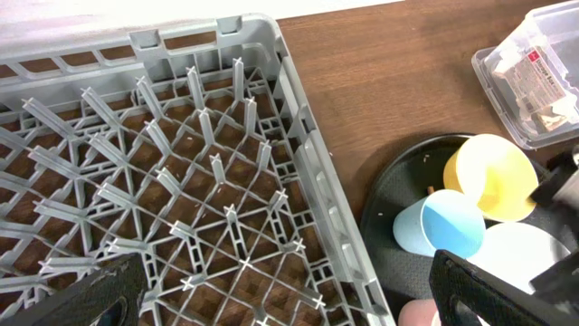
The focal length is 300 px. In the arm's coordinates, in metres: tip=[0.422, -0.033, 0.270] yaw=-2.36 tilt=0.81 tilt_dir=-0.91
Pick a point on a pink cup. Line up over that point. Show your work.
Pink cup: at (419, 313)
Going straight down, the gripper lands at: (258, 269)
Offset right in the image ≈ 0.186 m
Offset up in the image ≈ -0.045 m
Image right, in the arm's axes = (cos(yaw), sin(yaw)) = (cos(-2.36), sin(-2.36)) = (-0.710, -0.704)
Image up, in the arm's axes = (-sin(yaw), cos(yaw)) = (0.704, -0.710)
Move = offset right × image right + offset up × image up = 0.186 × (-0.710, -0.704) + (-0.045) × (0.704, -0.710) = (-0.164, -0.099) m
Target = tip + move = (0.422, -0.033) + (-0.164, -0.099) = (0.258, -0.132) m
Distance to move = √((-0.164)² + (-0.099)²) = 0.192 m
Lined up to begin with (within 0.02 m)? 0.192 ≥ 0.02, so no
